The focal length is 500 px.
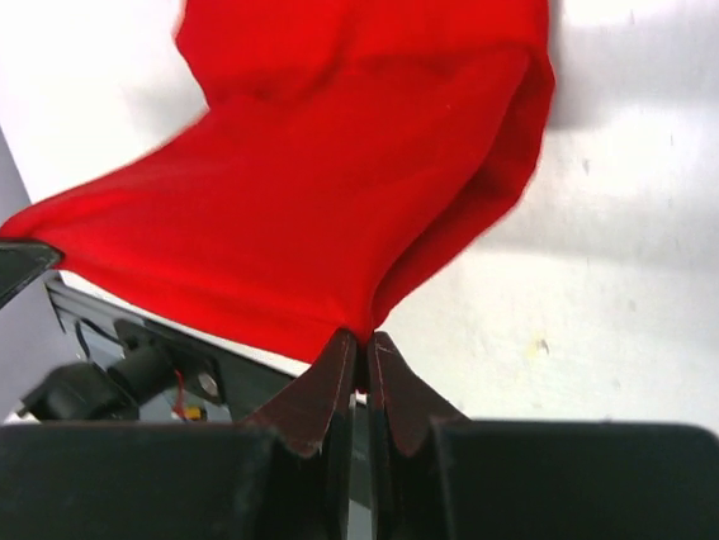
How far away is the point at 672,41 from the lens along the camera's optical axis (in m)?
0.208

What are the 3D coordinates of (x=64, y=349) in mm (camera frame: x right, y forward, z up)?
(-479, 812, -129)

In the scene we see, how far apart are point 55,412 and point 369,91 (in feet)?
1.482

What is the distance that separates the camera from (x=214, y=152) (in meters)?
0.291

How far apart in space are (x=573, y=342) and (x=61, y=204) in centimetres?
30.7

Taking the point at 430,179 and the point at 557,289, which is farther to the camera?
the point at 557,289

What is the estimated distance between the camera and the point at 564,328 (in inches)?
11.59

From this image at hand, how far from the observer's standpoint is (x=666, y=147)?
225 millimetres

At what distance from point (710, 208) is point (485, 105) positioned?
115 mm

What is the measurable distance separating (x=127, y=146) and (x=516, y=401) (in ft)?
1.371

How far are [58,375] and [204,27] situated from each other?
1.276 feet

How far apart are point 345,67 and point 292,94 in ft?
0.137

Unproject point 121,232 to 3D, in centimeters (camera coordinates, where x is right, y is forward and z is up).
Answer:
(-11.8, 24.8, 1.8)

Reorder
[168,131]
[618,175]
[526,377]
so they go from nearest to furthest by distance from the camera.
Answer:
[618,175], [526,377], [168,131]

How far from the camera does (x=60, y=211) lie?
0.283 meters

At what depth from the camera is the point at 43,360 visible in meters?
0.792

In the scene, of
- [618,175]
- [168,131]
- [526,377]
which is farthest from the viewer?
[168,131]

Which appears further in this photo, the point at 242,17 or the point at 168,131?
the point at 168,131

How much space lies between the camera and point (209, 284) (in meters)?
0.196

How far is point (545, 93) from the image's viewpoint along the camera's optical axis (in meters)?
0.238

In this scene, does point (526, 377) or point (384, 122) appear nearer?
point (384, 122)

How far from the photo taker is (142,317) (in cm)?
62.7

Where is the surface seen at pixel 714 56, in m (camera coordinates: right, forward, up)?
(0.147, 0.202, 0.089)
